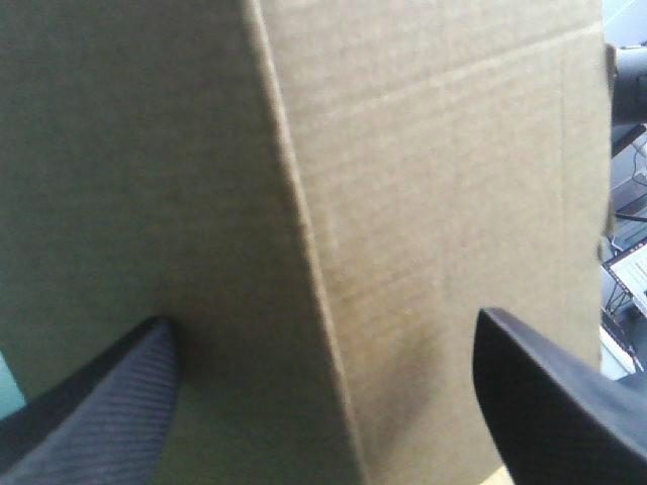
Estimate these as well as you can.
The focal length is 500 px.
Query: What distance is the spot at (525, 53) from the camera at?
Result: 13.5 cm
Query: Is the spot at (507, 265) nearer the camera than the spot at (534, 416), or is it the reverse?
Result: The spot at (534, 416)
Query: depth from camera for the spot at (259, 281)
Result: 10.9 cm
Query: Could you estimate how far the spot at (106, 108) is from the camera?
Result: 10.6 cm
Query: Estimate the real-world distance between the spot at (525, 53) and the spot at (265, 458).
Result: 12.7 cm
